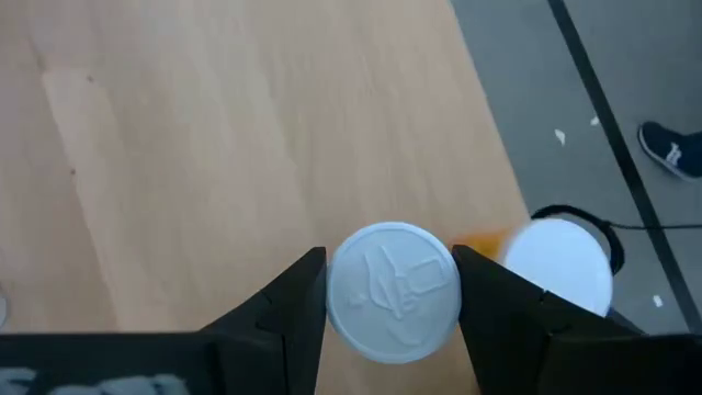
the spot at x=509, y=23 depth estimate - 137.8cm.
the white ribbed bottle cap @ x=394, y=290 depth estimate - 9.2cm.
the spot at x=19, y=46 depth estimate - 17.2cm.
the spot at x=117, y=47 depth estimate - 17.8cm.
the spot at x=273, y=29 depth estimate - 19.2cm.
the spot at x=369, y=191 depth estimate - 18.8cm.
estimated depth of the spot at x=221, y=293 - 17.0cm.
